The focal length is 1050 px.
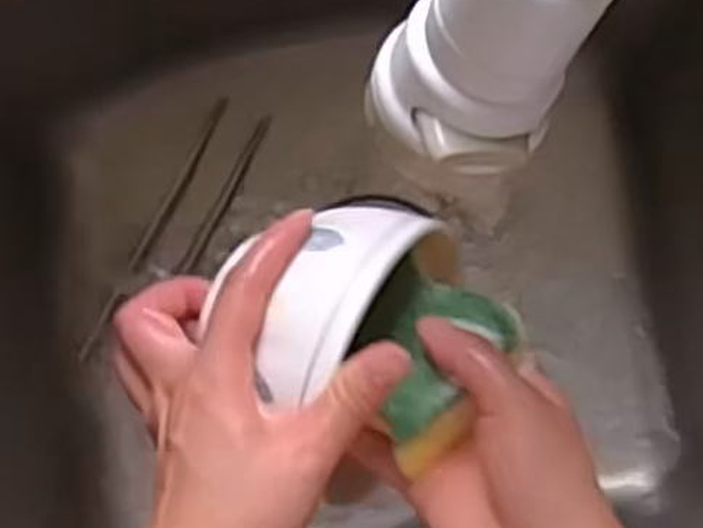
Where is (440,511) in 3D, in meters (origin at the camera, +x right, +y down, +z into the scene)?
(0.034, 0.091, 0.385)

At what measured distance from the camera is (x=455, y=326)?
400 mm

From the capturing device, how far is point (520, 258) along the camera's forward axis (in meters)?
0.673

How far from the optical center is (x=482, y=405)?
37.0 cm

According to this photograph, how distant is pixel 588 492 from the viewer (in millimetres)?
352

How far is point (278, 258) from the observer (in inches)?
15.68

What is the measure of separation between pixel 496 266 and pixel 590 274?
0.062 m

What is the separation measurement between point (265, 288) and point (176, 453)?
0.067m

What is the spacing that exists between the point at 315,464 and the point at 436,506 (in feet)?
0.176

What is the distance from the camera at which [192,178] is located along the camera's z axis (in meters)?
0.679

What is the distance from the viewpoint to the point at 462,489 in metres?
0.383

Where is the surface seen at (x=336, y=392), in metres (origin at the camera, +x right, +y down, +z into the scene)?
(-0.005, 0.045, 0.370)

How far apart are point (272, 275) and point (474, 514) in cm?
11.5

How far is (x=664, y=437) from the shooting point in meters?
0.621

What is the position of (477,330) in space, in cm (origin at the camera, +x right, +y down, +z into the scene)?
(4.9, 2.6, 39.8)

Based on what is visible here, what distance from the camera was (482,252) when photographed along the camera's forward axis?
0.679 meters

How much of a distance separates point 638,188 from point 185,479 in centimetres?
37.9
